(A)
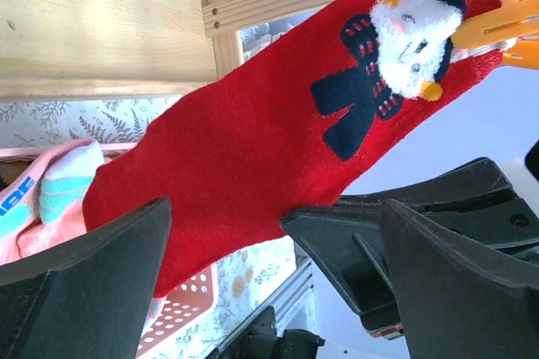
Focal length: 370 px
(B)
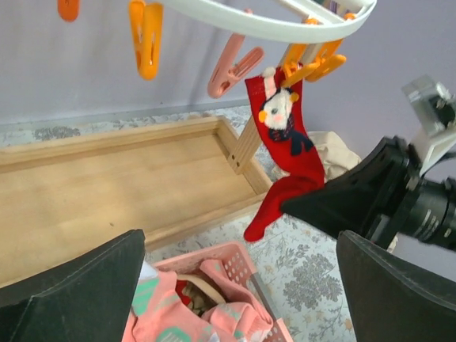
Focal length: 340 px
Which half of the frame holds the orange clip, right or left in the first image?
right
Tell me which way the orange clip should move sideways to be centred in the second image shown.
right
